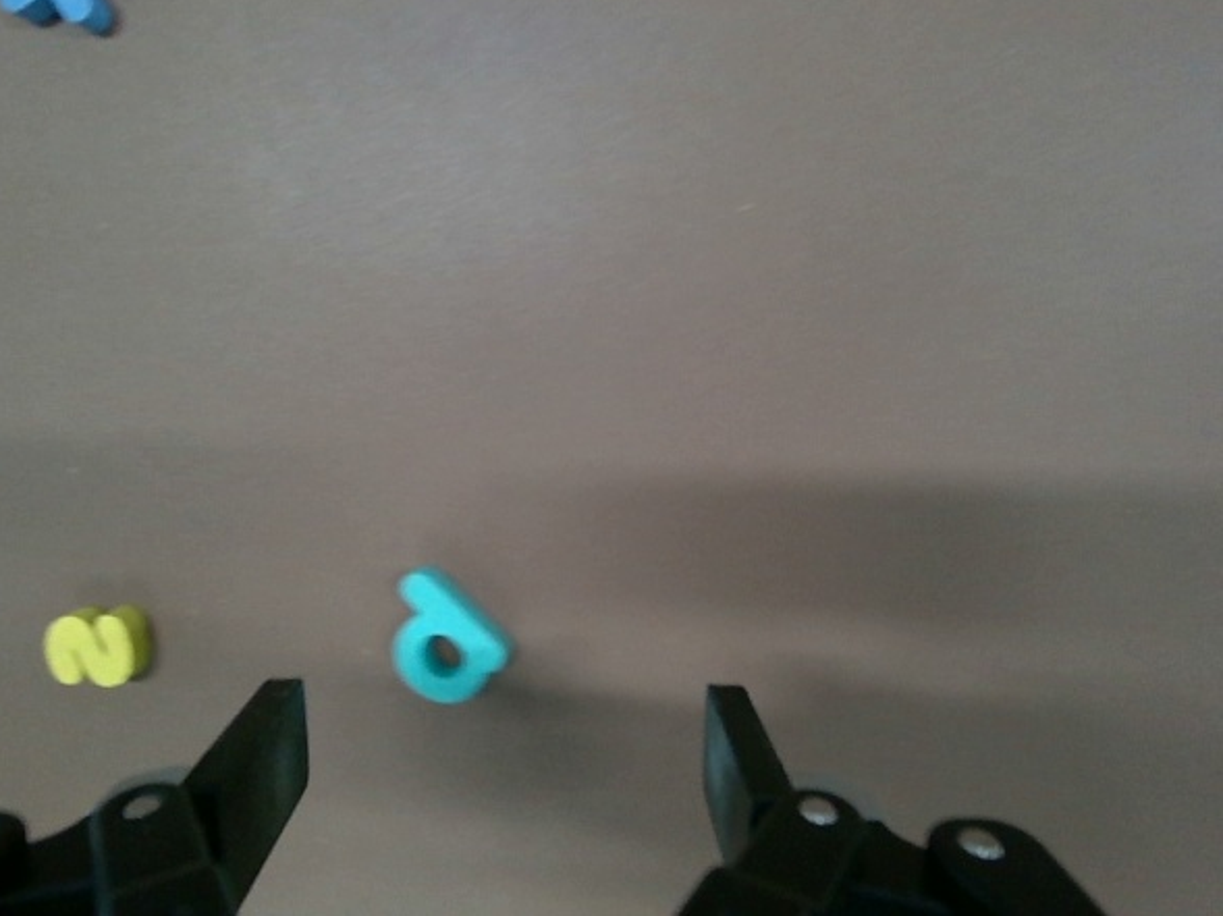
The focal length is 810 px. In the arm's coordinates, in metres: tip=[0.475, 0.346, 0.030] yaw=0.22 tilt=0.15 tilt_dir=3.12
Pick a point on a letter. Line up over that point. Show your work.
Letter: at (443, 640)
Where the gripper would land: (542, 644)
Error right in the image ≈ -0.025 m
Error up in the image ≈ 0.001 m
Image right, in the arm's axes = (cos(yaw), sin(yaw)) = (cos(0.22), sin(0.22)) = (0.976, 0.218)
Image up, in the arm's axes = (-sin(yaw), cos(yaw)) = (-0.218, 0.976)
Move = error right × image right + error up × image up = -0.025 × (0.976, 0.218) + 0.001 × (-0.218, 0.976) = (-0.025, -0.004) m
Goal = tip + move = (0.475, 0.346) + (-0.025, -0.004) = (0.450, 0.342) m
Distance to move = √((-0.025)² + (-0.004)²) = 0.025 m
Lined up to begin with (within 0.02 m)? 0.025 ≥ 0.02, so no
